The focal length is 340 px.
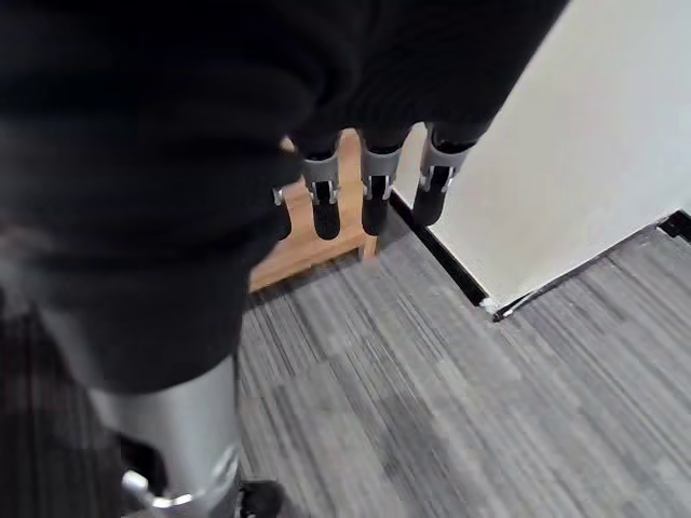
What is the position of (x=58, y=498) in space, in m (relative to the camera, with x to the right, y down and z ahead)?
(-0.480, 0.396, 0.600)

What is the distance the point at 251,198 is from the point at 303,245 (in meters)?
0.738

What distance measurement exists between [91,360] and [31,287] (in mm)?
29

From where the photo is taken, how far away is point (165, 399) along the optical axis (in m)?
0.121

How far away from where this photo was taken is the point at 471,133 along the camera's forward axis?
0.329ft

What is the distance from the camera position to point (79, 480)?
614mm

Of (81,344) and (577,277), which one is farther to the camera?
(577,277)

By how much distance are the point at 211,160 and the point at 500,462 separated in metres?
0.763

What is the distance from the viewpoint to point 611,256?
2.810 feet

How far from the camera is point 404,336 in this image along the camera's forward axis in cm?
78.2

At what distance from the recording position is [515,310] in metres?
0.803

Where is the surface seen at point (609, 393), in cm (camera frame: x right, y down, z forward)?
(57.2, 24.1, 69.6)

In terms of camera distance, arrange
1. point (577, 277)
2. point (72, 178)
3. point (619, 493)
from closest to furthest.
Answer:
point (72, 178), point (619, 493), point (577, 277)

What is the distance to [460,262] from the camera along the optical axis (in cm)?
97.0

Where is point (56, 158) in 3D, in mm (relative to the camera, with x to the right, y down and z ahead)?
(-44, -19, 55)

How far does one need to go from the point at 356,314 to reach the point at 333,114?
75.7 cm

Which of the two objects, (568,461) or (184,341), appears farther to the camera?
(568,461)

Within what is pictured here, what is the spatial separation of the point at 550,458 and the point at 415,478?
254mm

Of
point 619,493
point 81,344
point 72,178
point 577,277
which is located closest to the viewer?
point 72,178

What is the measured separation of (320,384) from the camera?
739mm

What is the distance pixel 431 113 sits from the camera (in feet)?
0.258

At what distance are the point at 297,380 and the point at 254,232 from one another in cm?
71.3

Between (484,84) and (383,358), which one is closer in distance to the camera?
(484,84)
